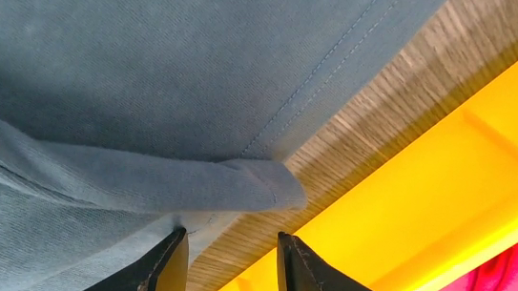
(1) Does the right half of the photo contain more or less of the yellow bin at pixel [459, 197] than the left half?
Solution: More.
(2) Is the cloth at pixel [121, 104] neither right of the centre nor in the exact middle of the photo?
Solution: Yes.
